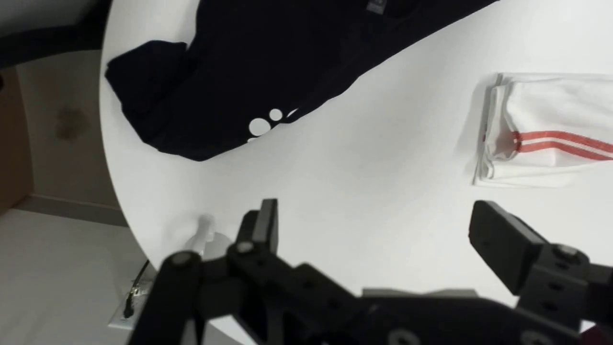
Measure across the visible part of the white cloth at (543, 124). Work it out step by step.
Physical size ≈ 15.8 cm
Edges: (543, 73), (543, 186)
Size in pixels = 186 - 73 = 113 px
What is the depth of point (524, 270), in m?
0.12
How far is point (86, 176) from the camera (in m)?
1.37
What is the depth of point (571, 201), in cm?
51.0
